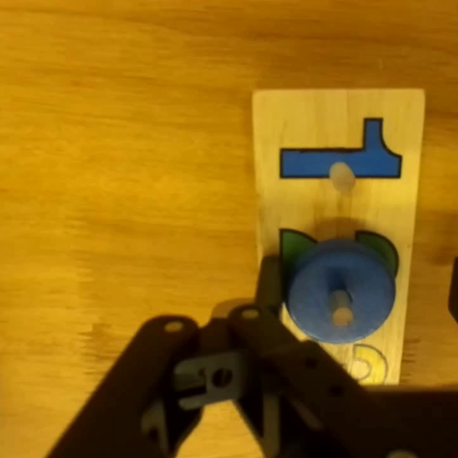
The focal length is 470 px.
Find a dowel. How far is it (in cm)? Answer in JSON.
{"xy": [342, 312], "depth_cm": 15.1}
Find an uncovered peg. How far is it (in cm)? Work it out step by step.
Location: (342, 175)
Edges: (335, 163), (349, 192)
Size in pixels = √((349 − 335)² + (192 − 163)²) = 32 px
True size ≈ 1.2 cm
Distance from the camera = focal length × true size ÷ size in pixels = 470 × 1.2 ÷ 32 = 17.6 cm
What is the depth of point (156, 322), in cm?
11.5
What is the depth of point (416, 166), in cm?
16.3
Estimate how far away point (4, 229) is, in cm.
17.2
